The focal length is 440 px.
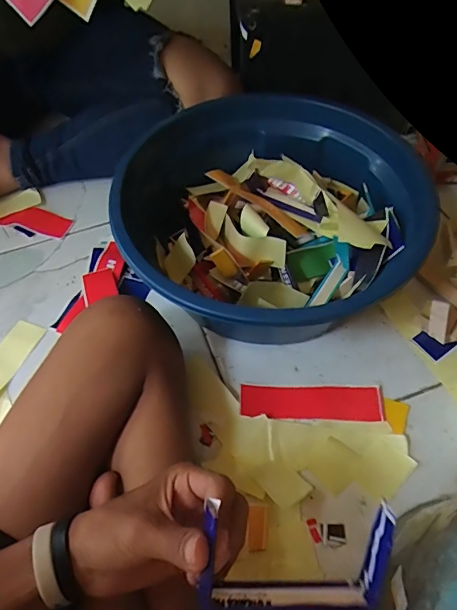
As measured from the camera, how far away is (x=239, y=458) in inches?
18.02

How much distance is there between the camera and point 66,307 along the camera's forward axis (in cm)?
56.8

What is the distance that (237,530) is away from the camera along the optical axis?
283mm

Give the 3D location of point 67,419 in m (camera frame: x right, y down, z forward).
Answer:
(-0.140, 0.099, 0.381)

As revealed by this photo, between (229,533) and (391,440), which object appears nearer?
(229,533)

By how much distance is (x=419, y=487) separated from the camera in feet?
1.468

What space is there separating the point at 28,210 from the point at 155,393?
42.0 cm

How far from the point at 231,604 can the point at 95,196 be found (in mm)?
592

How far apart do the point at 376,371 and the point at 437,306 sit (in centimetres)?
10.1

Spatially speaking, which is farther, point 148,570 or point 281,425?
point 281,425

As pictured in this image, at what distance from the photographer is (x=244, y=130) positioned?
24.80 inches

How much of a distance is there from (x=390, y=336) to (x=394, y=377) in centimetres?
5.4

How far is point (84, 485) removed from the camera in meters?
0.382

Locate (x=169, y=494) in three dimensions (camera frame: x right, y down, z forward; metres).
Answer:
(-0.042, 0.134, 0.312)

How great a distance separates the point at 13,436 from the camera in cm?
37.7

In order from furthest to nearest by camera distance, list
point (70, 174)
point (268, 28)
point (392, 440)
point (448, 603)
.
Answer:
point (70, 174), point (268, 28), point (392, 440), point (448, 603)

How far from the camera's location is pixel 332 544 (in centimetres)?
42.1

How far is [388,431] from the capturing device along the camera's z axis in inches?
18.45

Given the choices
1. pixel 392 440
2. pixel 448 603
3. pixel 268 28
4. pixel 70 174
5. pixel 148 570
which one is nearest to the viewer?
pixel 448 603

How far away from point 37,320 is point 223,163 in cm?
33.5

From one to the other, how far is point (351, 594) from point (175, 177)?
19.83 inches

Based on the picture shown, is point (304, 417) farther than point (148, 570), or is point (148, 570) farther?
point (304, 417)

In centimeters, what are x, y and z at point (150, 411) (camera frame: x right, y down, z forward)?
(-7.5, 10.2, 41.8)
